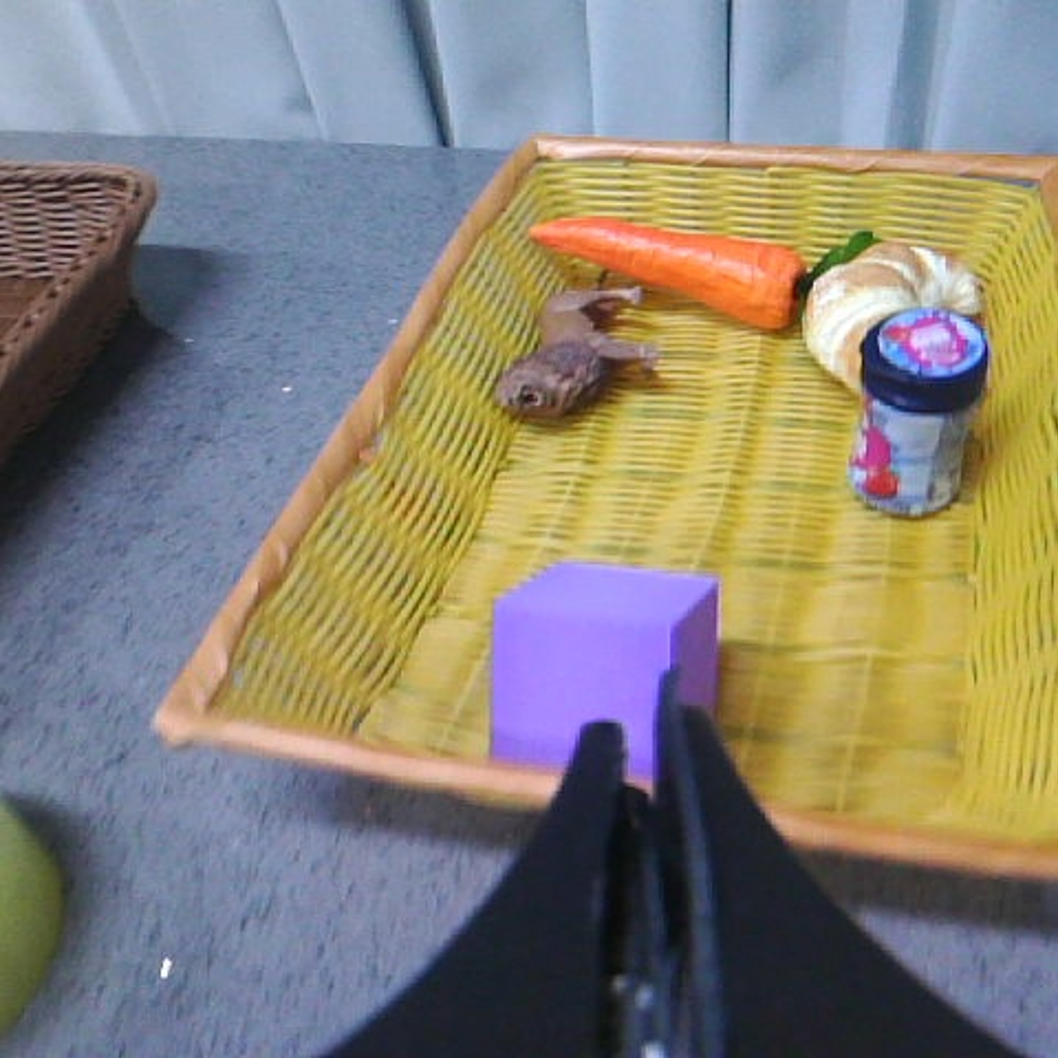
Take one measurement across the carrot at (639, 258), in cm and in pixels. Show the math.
Physical size ≈ 14.0 cm
Edge pixels: (529, 235), (796, 291)
Apparent size = √((796 - 529)² + (291 - 235)²) = 273 px
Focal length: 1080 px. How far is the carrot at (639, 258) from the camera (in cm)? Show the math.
Depth = focal length × physical size / apparent size = 1080 × 14.0 / 273 = 55.4 cm
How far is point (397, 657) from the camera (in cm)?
41.7
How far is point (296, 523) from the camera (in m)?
0.40
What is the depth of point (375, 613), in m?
0.42
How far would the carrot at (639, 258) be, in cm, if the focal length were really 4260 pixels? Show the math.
Depth = focal length × physical size / apparent size = 4260 × 14.0 / 273 = 218.5 cm
